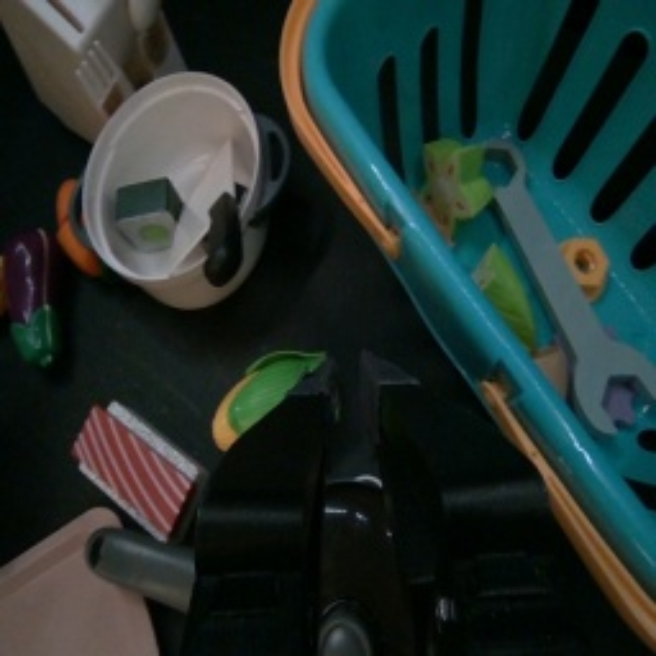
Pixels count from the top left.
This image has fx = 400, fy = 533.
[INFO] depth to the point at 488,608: 6.5 centimeters
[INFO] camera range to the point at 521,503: 7.1 centimeters
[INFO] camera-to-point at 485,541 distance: 7.1 centimeters
